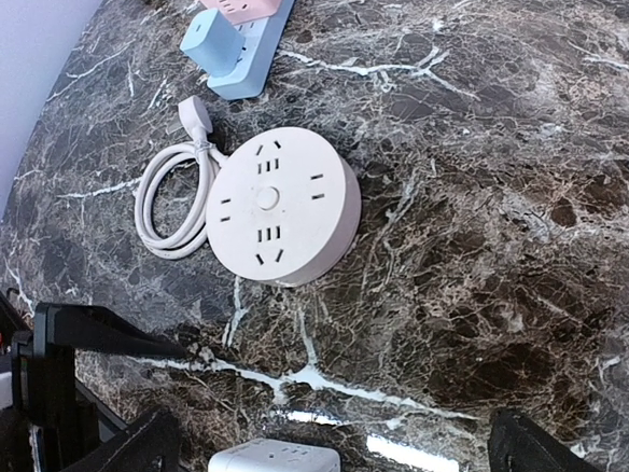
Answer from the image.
Which half of the photo could you skip when looking for the blue power strip, left or right?
Answer:
Right
If you were moving the blue power strip instead, would you move it right or left, as the camera sees it, to put it dead centre?
Answer:
Right
To drag a selection box from the center of the pink cube at (x=242, y=4) to the center of the white socket adapter block at (x=283, y=209) in top-origin pixel coordinates, would the y displacement be negative or positive?
Answer:
Positive
